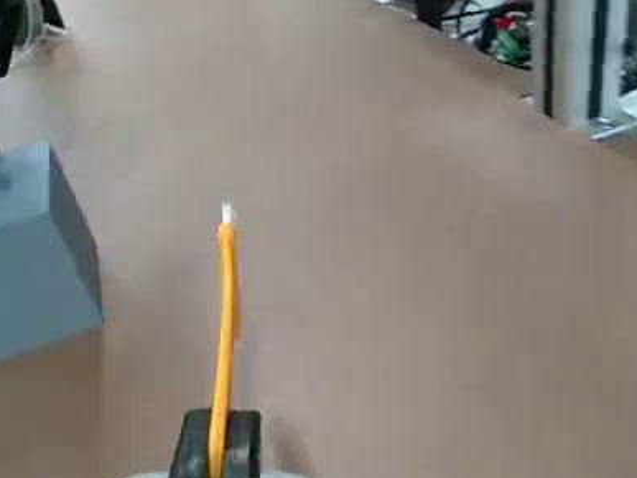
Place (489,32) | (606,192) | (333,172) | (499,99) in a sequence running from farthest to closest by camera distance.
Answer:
(489,32) > (499,99) > (333,172) > (606,192)

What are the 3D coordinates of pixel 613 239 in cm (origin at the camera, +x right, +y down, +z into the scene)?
(15.0, 0.0, 34.0)

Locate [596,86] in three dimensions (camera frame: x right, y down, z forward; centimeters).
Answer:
(17.3, -9.5, 41.1)

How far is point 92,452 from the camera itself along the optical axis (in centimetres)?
28.1

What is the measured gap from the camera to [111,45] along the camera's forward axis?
2.664ft

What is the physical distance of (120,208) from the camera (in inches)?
17.94

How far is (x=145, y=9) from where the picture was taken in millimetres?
937

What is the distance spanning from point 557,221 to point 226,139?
26.8 cm

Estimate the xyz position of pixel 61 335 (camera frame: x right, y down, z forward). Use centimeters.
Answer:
(-14.3, 5.4, 34.5)

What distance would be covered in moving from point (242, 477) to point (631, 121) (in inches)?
15.14

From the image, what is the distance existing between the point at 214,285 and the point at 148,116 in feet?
0.941

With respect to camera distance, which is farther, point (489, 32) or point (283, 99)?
point (489, 32)

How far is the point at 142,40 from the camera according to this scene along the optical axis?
2.644ft

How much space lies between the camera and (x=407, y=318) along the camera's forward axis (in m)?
0.317

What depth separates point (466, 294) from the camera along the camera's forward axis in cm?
32.4

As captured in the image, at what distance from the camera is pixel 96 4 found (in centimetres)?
104.1

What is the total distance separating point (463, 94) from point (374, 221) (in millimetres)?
174

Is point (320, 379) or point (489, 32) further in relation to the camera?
point (489, 32)

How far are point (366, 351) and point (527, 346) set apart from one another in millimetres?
71

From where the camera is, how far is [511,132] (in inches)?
17.45

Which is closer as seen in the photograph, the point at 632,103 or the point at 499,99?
the point at 632,103

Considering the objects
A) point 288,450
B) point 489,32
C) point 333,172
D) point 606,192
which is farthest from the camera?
point 489,32

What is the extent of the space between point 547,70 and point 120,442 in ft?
1.114
